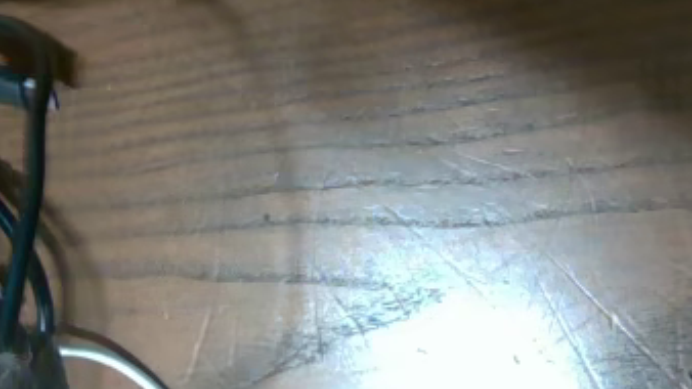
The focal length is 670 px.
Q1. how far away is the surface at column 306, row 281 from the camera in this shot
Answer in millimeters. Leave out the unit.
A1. 166

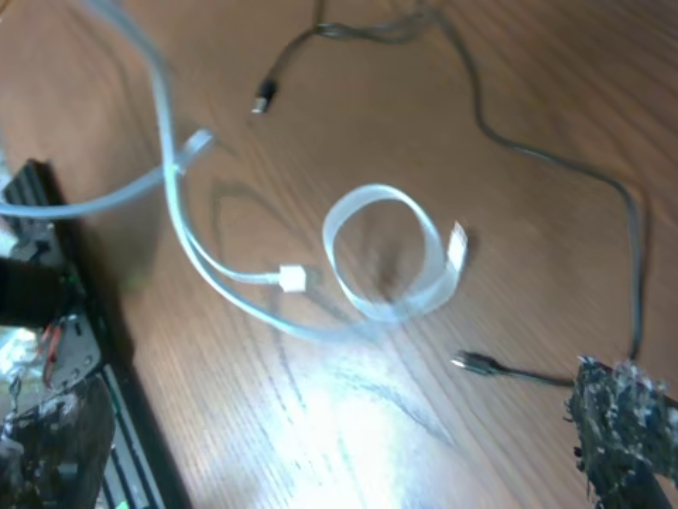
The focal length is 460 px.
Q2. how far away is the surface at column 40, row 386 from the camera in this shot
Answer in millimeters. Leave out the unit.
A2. 410

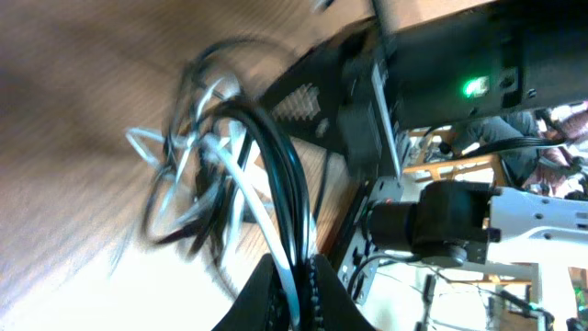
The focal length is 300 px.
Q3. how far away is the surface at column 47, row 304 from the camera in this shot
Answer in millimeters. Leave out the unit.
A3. 186

